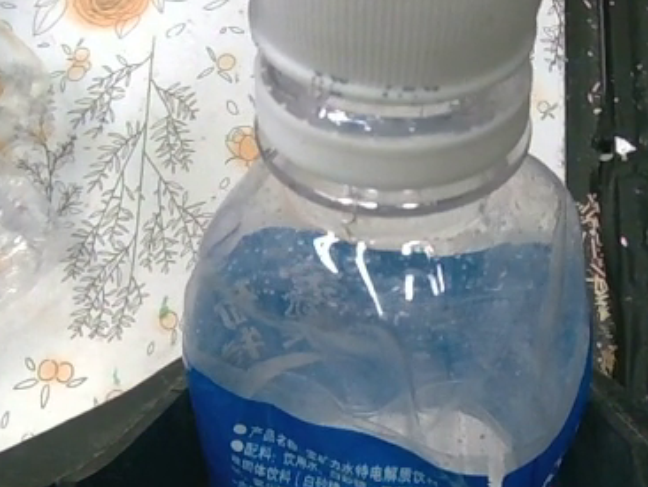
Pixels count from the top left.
The point at x=455, y=248 is how far from the camera (millimeters)? -> The point at x=455, y=248 sits 90 millimeters from the camera.
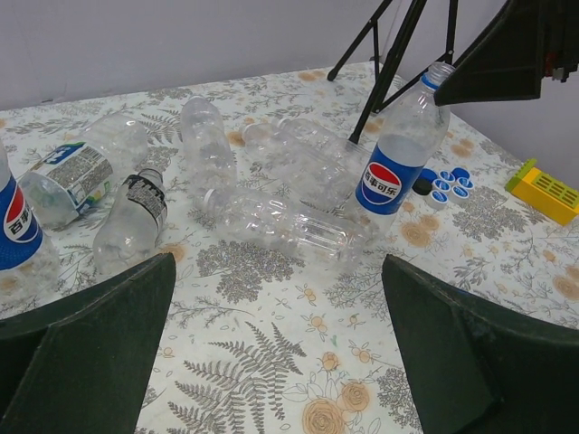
The point at x=146, y=174 is how far from the camera (millimeters)? -> The point at x=146, y=174 sits 429 millimeters from the camera.
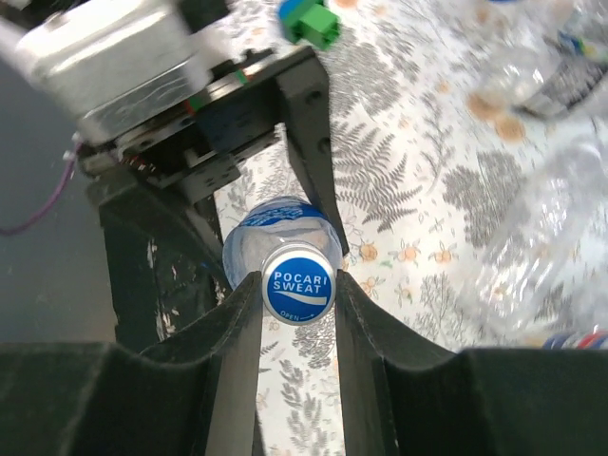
The point at x=110, y=70 is how far from the camera (millimeters)? -> The point at x=110, y=70 sits 98 millimeters from the camera.
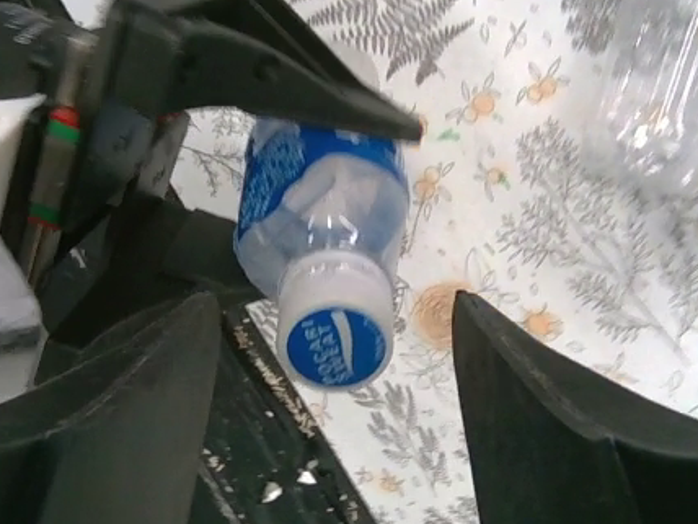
The point at x=234, y=201 is how far from the camera (millimeters)? -> The point at x=234, y=201 sits 419 millimeters from the camera.
